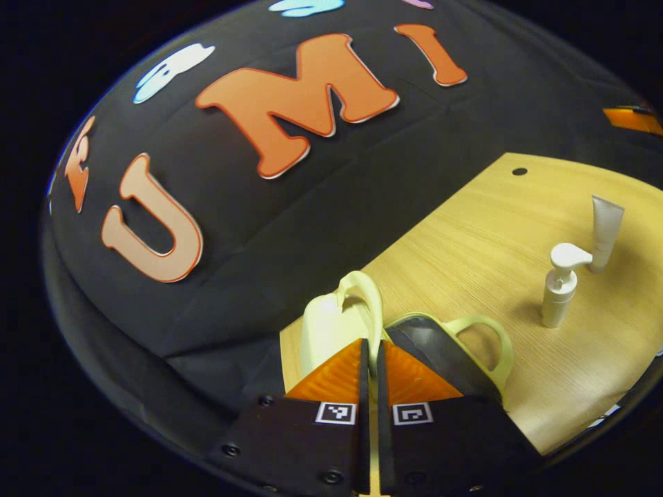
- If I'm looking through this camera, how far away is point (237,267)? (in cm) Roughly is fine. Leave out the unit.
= 53
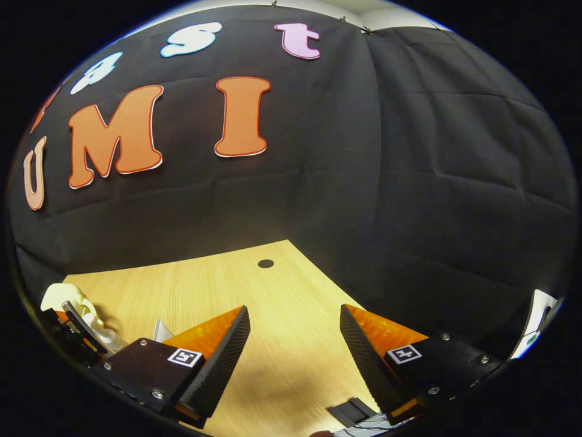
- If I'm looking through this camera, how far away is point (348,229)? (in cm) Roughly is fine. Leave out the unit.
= 74
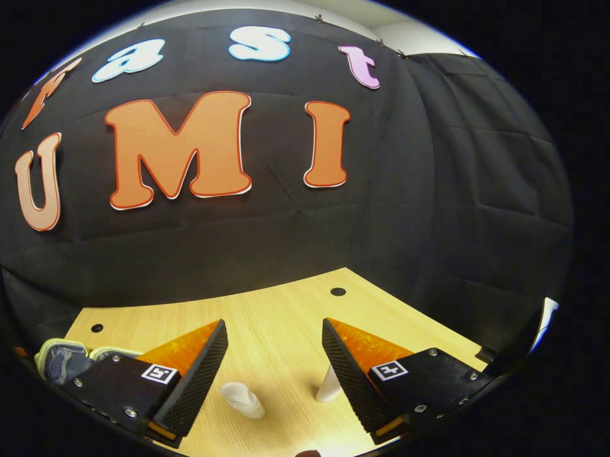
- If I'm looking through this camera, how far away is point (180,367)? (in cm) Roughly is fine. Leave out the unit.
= 6
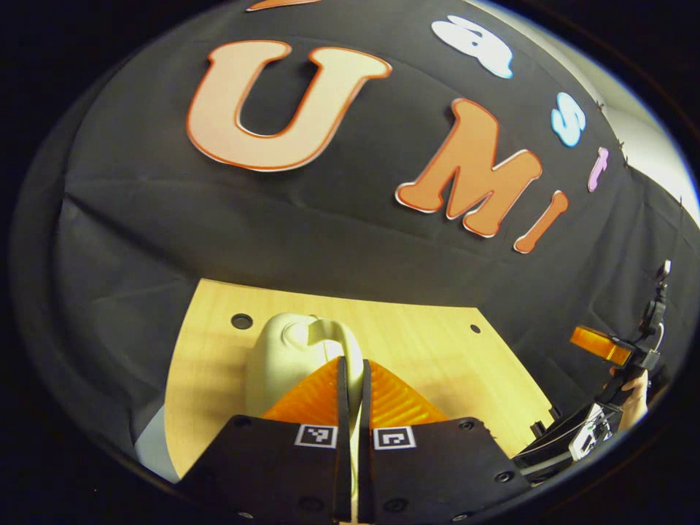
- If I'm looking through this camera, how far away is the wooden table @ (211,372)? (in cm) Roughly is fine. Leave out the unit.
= 40
